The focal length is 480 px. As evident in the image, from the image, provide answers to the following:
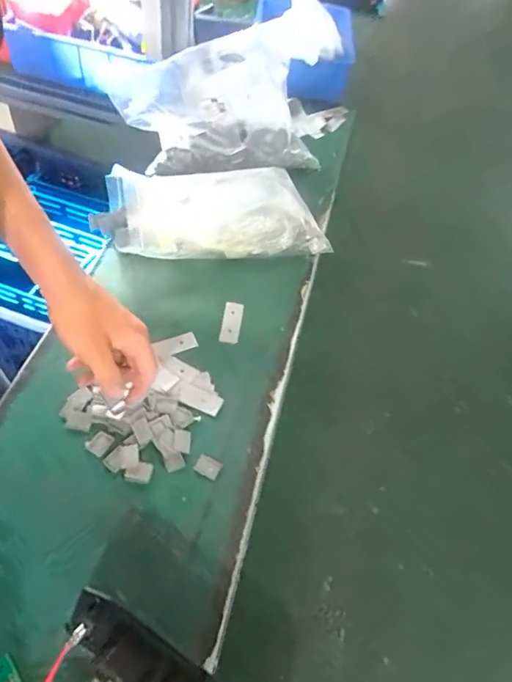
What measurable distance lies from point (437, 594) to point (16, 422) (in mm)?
744

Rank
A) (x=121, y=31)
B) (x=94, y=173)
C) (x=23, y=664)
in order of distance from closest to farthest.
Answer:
(x=23, y=664)
(x=121, y=31)
(x=94, y=173)

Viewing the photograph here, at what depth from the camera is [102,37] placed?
0.871m

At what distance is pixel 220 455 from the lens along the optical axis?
50.0cm

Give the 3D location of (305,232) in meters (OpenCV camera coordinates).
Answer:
(0.069, -0.152, 0.672)

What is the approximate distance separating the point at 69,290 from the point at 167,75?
54.4 cm

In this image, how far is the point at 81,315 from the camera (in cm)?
41.4

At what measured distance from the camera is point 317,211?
0.776 meters

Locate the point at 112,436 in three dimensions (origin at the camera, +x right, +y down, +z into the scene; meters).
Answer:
(-0.148, 0.099, 0.500)

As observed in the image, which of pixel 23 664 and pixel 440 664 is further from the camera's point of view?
pixel 440 664

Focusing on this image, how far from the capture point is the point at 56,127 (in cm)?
94.8

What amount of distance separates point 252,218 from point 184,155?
186 millimetres

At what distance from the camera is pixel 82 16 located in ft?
2.856

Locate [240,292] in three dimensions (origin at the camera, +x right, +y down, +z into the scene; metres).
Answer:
(-0.021, -0.064, 0.632)

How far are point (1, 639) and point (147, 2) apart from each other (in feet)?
2.681

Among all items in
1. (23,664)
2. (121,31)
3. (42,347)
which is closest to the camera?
(23,664)

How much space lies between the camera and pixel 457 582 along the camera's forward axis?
81.1 cm

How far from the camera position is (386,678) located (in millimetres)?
916

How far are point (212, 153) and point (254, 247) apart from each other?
8.01 inches

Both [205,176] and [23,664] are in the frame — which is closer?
[23,664]

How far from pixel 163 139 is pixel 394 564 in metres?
0.832

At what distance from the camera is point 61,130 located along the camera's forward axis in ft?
3.114

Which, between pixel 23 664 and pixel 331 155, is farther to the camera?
pixel 331 155
